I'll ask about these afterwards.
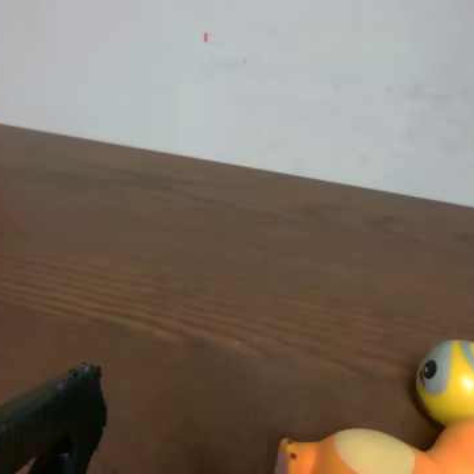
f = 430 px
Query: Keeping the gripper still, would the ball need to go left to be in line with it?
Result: yes
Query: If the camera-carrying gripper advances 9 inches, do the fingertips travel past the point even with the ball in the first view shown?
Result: yes
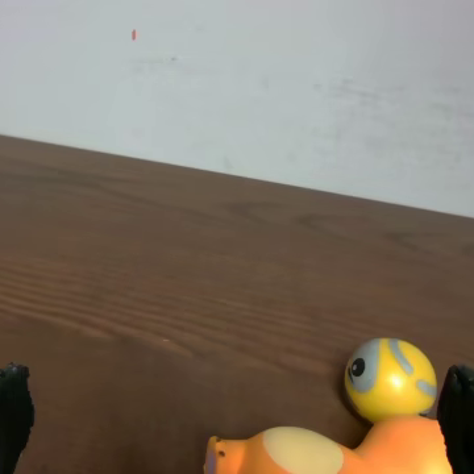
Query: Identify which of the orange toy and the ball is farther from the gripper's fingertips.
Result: the ball
